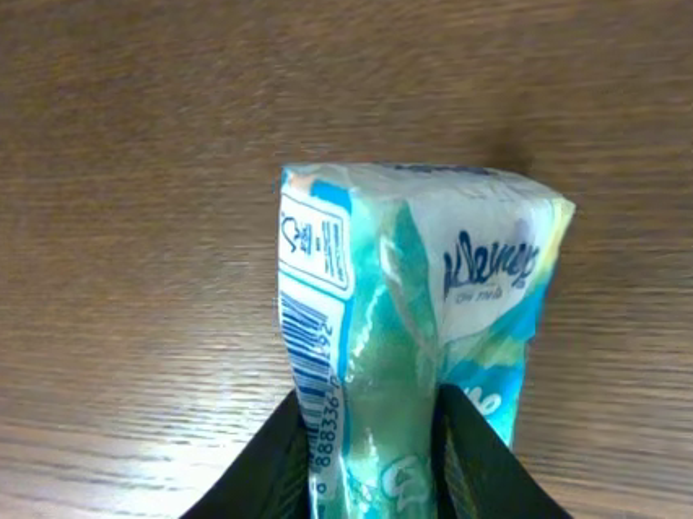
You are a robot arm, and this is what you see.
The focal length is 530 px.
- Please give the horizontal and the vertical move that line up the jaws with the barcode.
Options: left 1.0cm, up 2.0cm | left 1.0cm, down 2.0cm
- left 1.0cm, up 2.0cm
